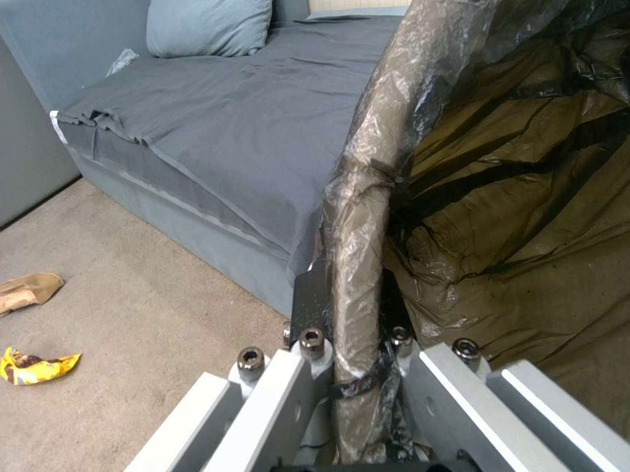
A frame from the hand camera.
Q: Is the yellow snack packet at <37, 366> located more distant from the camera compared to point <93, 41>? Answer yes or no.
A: no
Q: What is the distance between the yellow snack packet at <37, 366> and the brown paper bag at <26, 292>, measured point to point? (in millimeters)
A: 266 millimeters
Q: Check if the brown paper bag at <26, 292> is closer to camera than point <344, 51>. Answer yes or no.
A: no
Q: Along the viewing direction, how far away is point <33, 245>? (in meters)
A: 1.071 meters
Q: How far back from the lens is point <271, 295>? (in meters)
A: 0.642 meters
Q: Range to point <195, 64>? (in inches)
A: 36.8 inches
